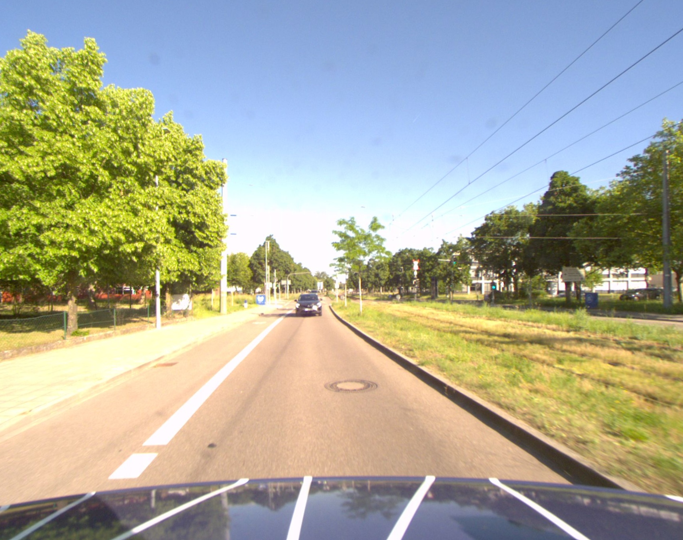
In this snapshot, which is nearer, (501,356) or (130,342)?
(501,356)

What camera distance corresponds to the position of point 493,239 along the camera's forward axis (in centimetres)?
5076

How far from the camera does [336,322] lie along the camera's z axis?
21636 mm

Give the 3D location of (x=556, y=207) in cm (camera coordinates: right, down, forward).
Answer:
(2157, -621, 3971)

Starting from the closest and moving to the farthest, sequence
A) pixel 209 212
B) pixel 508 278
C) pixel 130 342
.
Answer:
pixel 130 342
pixel 209 212
pixel 508 278

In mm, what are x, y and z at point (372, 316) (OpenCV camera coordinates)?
(1900, 3133, 24041)

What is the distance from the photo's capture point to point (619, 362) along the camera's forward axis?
8.84m

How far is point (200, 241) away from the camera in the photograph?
1735cm

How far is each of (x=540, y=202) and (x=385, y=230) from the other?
1383 inches

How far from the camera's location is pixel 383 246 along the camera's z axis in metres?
20.3

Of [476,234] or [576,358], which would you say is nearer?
[576,358]

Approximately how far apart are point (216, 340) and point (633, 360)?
41.4 feet

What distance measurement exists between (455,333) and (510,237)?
138ft

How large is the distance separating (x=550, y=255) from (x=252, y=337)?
34.2 metres

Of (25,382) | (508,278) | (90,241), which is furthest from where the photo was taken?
(508,278)

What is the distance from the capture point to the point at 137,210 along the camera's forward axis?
33.0 feet

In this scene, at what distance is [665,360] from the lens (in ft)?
31.7

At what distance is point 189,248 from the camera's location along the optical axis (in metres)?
18.3

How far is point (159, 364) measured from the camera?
8317 millimetres

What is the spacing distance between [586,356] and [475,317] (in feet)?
47.2

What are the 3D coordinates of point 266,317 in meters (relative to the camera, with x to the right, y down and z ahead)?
(-5.40, 3.40, 24.81)

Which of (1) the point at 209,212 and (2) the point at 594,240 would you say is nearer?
(1) the point at 209,212

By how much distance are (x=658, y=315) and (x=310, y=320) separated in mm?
25459
